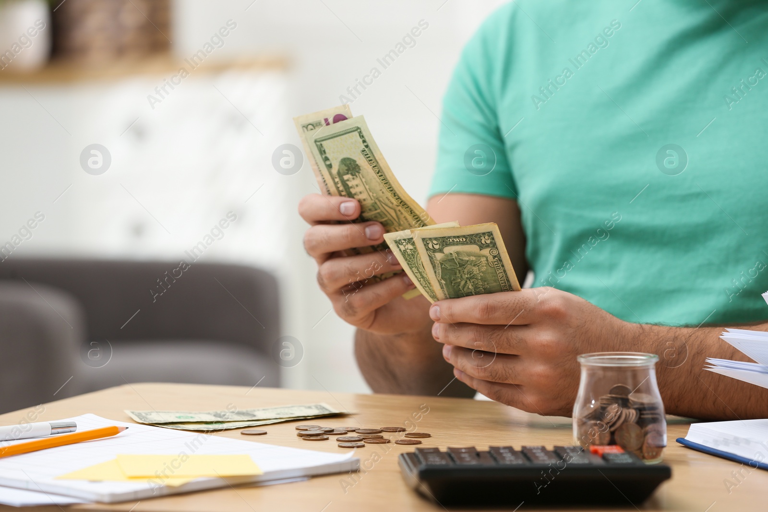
1. Please tell me how long the dollar bill near <234, 414> is.
It's 17.2 cm long.
2. What's the minimum gripper opening that fits around the glass jar?
It measures about 5.9 cm.
3. Estimate the camera's range to the dollar bill near <234, 414>.
Estimated at 85.7 cm.
4. Measure longest side of the calculator.
15.4 cm end to end.
